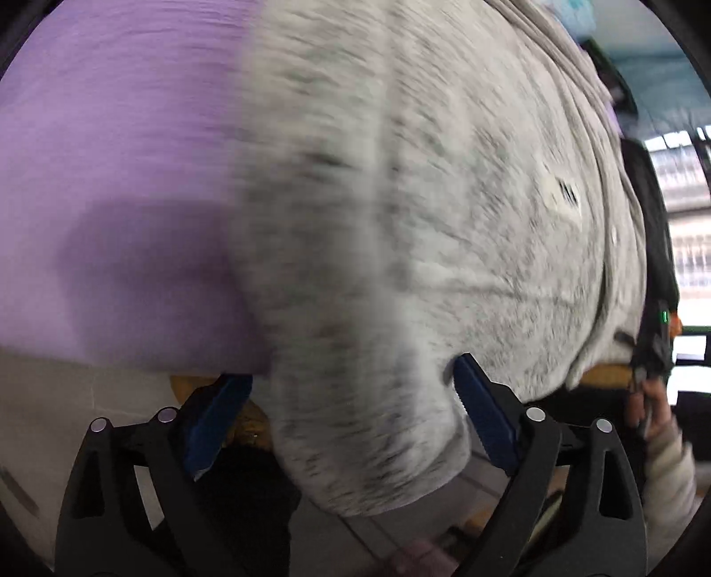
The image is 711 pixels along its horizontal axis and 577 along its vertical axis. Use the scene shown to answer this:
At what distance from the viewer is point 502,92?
0.077m

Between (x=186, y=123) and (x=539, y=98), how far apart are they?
170 millimetres

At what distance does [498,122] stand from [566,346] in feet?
0.523

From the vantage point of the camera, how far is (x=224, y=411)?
7.5 centimetres

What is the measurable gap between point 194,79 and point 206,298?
0.057 meters

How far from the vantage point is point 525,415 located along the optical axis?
65 mm

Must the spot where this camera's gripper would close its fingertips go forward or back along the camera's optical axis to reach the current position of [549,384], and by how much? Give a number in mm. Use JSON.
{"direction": "forward", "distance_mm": 27}

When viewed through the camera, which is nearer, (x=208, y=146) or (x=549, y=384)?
(x=208, y=146)

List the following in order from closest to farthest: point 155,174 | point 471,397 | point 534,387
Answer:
point 155,174 → point 471,397 → point 534,387

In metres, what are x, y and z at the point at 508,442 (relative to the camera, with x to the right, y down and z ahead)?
(0.047, 0.046, 0.063)

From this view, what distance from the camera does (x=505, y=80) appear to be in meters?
0.080

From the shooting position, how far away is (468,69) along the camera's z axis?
2.56 inches

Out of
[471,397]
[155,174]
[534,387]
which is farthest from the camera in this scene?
[534,387]

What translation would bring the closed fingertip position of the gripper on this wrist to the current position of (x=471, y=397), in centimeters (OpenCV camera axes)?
(4.4, 0.5, -4.3)

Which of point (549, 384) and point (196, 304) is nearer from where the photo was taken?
point (196, 304)

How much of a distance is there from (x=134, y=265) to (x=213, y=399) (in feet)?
0.150

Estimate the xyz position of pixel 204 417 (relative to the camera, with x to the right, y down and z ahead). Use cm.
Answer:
(-4.3, 3.7, 6.5)

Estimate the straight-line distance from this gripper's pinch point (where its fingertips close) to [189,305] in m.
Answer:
0.087

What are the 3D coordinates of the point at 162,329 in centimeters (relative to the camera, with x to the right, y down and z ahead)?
(-4.9, 1.0, 5.8)

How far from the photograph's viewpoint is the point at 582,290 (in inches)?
5.30

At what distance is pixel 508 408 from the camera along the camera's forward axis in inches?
2.80

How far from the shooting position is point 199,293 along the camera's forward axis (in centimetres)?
6.0

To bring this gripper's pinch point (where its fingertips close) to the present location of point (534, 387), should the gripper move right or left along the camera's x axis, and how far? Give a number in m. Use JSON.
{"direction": "right", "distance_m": 0.124}

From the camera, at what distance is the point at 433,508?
0.615 metres

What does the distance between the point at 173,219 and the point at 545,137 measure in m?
0.154

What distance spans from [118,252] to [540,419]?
0.409 feet

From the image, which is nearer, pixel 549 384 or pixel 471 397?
pixel 471 397
